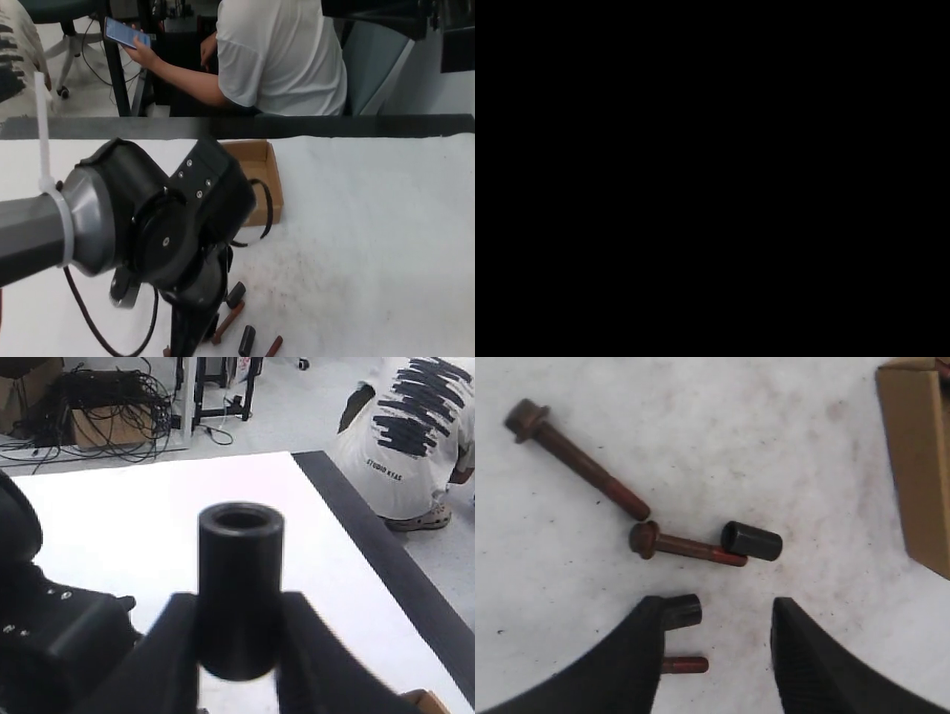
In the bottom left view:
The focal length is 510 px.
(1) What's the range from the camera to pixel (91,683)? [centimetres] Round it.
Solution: 24 centimetres
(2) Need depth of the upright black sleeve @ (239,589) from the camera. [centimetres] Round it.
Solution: 11 centimetres
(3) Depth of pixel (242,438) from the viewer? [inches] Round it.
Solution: 89 inches
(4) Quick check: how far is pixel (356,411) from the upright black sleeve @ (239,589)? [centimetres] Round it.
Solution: 174 centimetres
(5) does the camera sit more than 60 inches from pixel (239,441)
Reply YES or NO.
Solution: YES
